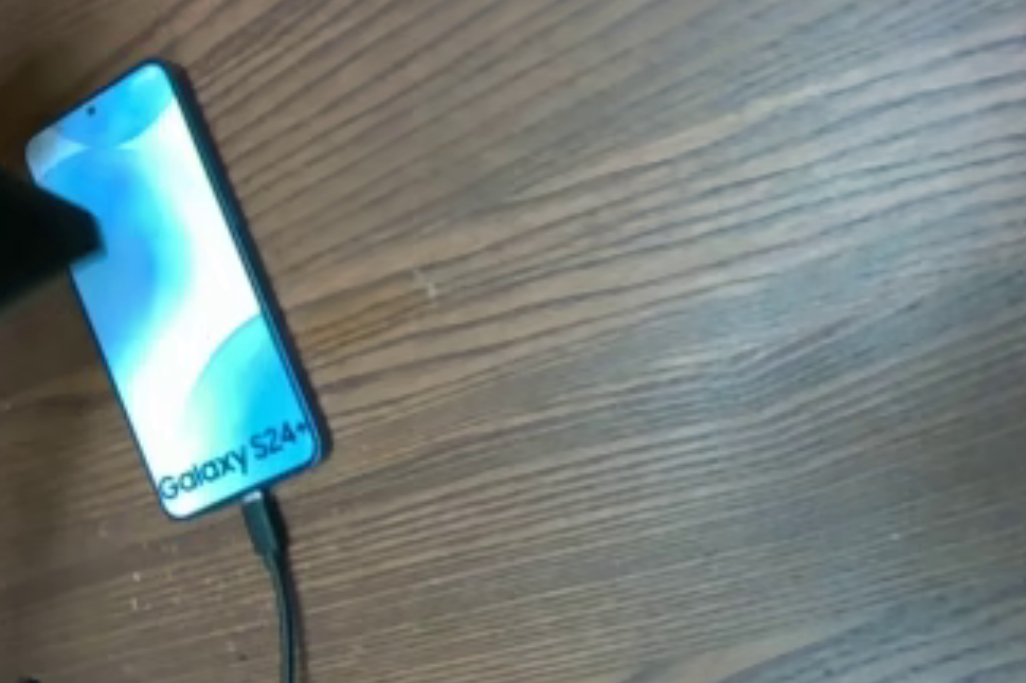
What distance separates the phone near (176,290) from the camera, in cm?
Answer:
37.5
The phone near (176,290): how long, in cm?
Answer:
15.6
